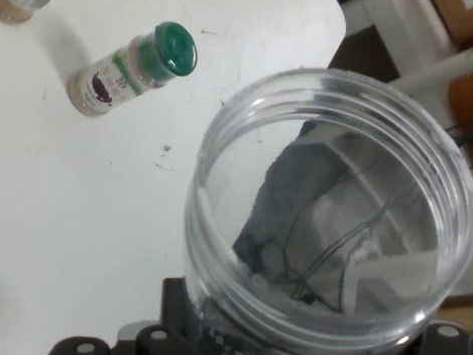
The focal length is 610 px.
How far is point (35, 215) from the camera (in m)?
0.428
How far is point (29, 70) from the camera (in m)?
0.446
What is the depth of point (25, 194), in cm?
42.5
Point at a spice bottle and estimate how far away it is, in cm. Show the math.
Location: (159, 55)
Edges: (121, 48), (143, 92)
Span in pixels = √((143 − 121)² + (92 − 48)²) = 49 px
Actual span ≈ 3.3 cm
Depth = focal length × actual span / span in pixels = 610 × 3.3 / 49 = 41.1 cm
